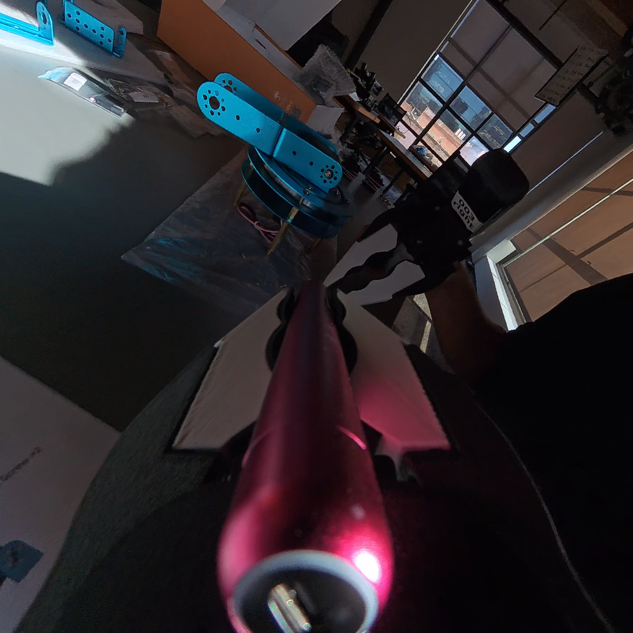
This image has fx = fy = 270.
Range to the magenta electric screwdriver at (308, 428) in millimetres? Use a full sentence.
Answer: From the viewpoint of this photo, the magenta electric screwdriver at (308, 428) is 51 mm away.
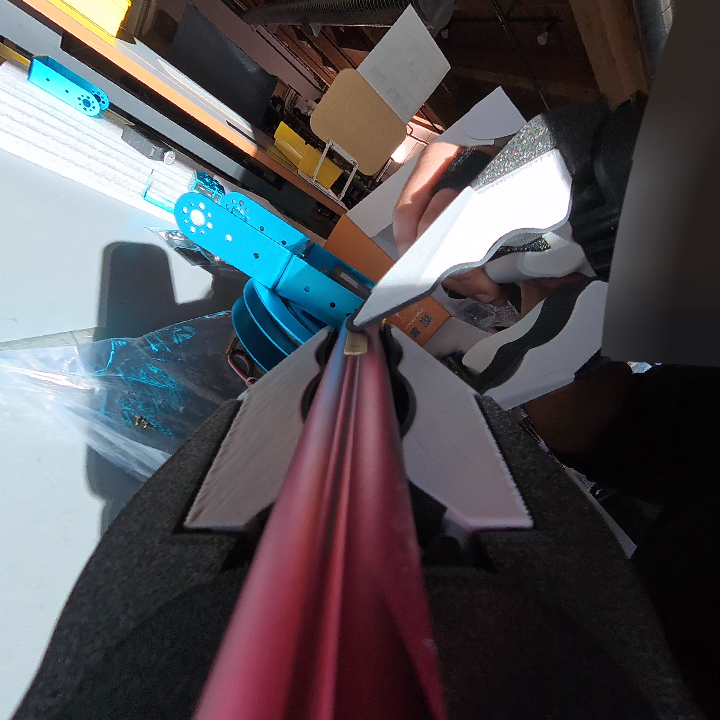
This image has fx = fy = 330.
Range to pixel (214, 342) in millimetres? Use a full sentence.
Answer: From the viewpoint of this photo, pixel (214, 342) is 248 mm away.
